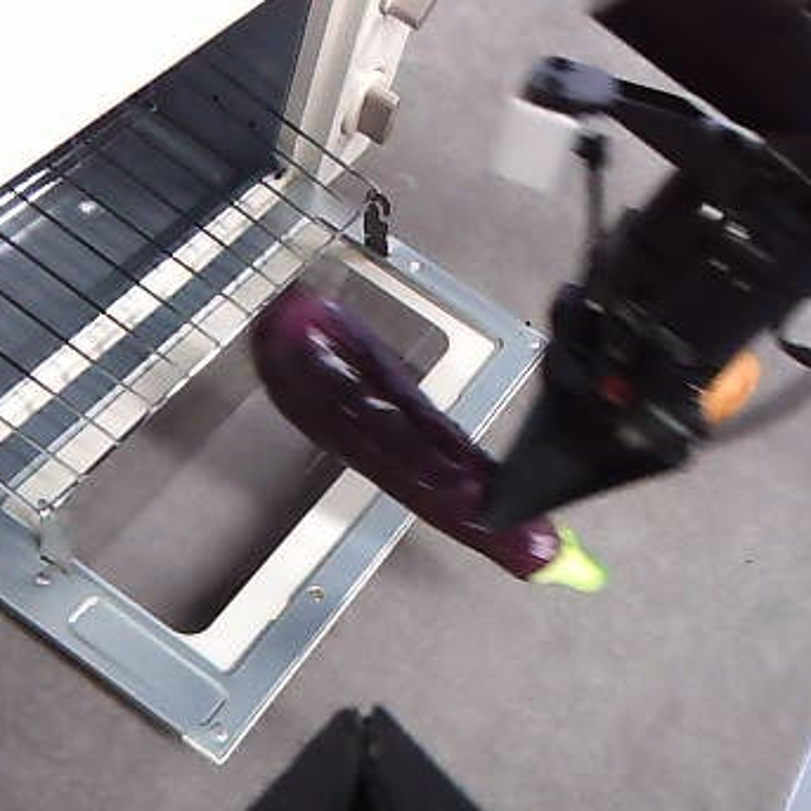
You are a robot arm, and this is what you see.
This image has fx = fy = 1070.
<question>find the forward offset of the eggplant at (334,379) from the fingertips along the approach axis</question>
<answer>26.7 cm along the approach axis.</answer>
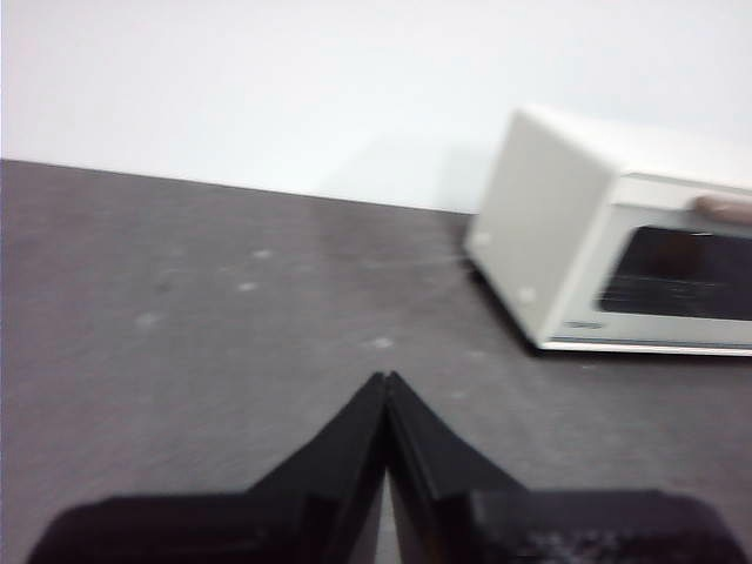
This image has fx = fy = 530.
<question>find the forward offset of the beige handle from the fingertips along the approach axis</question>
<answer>30.8 cm along the approach axis.</answer>
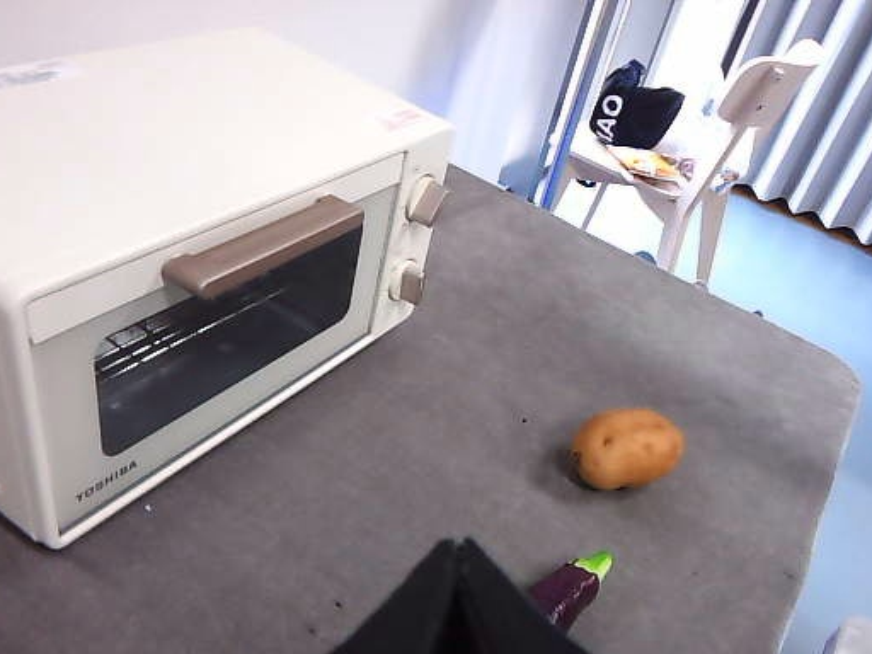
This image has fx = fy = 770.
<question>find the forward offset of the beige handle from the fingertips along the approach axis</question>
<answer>29.0 cm along the approach axis.</answer>
